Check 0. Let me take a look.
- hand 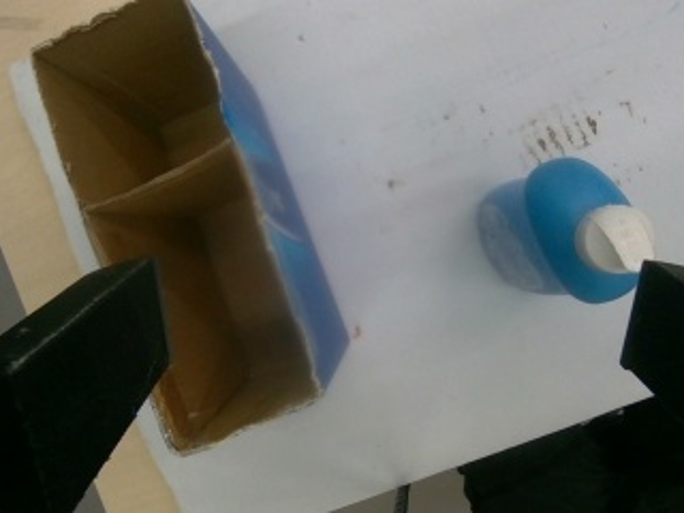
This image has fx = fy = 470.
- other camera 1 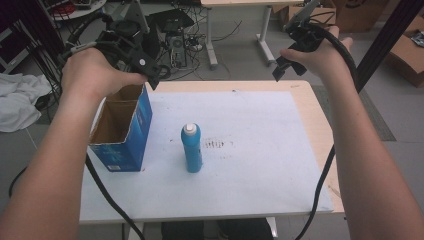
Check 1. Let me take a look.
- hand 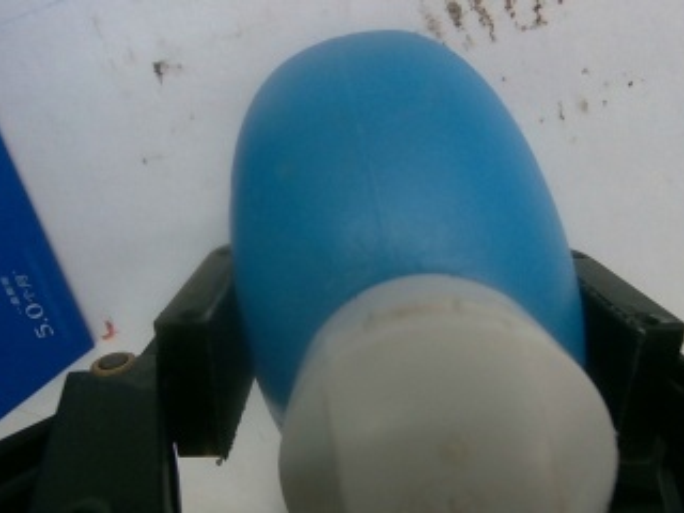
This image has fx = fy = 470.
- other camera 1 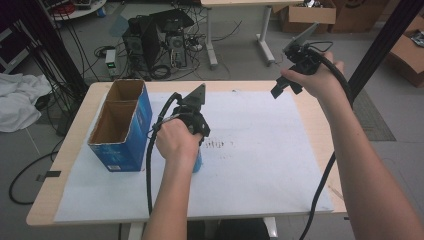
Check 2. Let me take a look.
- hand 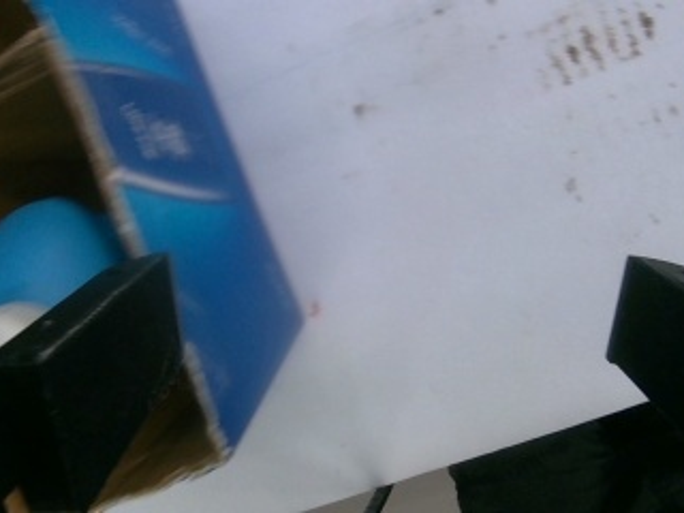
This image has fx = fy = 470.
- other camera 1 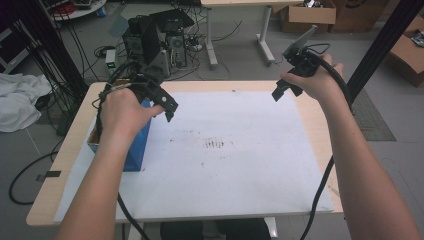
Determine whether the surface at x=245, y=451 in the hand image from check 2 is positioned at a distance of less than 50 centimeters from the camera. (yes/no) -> Yes.
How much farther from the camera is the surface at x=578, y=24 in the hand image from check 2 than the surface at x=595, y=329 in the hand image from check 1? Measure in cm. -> 19.8 centimeters.
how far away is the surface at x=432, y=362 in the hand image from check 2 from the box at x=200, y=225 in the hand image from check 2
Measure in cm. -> Roughly 19.4 centimeters.
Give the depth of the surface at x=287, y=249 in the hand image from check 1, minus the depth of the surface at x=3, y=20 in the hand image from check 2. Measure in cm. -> -20.1 centimeters.
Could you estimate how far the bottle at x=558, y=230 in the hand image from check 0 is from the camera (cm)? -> Roughly 23.9 centimeters.
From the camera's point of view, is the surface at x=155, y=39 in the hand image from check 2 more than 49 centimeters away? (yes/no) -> No.
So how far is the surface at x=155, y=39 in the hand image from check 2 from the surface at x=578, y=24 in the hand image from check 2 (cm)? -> Roughly 24.3 centimeters.
